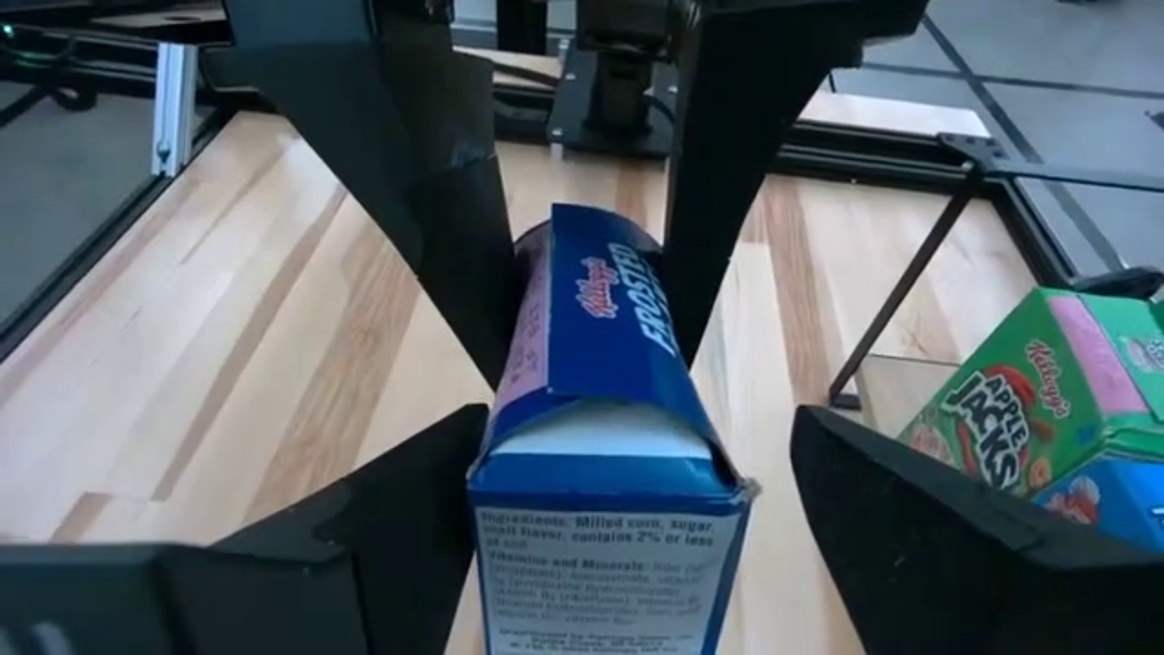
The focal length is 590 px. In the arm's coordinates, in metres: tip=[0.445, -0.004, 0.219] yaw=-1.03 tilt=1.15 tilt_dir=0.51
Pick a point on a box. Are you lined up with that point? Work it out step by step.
Box: pixel (612, 497)
Spot straight below the gripper: (647, 428)
Offset right in the image: about -0.009 m
Offset up in the image: about -0.025 m
Image right, in the arm's axes = (cos(yaw), sin(yaw)) = (cos(-1.03), sin(-1.03)) = (0.515, -0.857)
Image up, in the arm's axes = (-sin(yaw), cos(yaw)) = (0.857, 0.515)
Move = offset right * image right + offset up * image up = -0.009 * (0.515, -0.857) + (-0.025) * (0.857, 0.515) = (-0.026, -0.005) m
Goal = tip + move = (0.445, -0.004) + (-0.026, -0.005) = (0.419, -0.009) m
Length of the move = sqrt((-0.026)^2 + (-0.005)^2) = 0.026 m
Lined up (within 0.02 m)? 0.026 >= 0.02, so no
